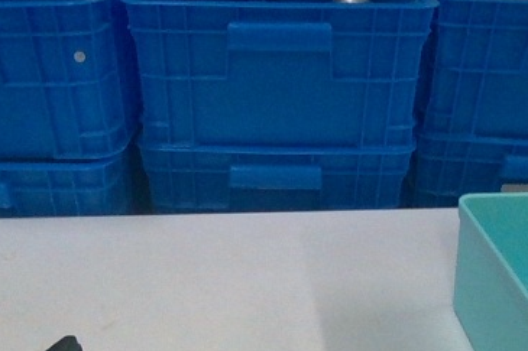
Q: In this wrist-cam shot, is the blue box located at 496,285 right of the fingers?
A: yep
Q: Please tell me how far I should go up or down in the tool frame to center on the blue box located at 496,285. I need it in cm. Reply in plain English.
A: The up/down move of the end effector in its own frame that lines it up with the blue box located at 496,285 is 17.2 centimeters down.
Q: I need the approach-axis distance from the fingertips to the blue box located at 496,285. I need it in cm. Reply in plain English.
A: For the fingertips to be even with the blue box located at 496,285, the arm must advance 23.8 centimeters.
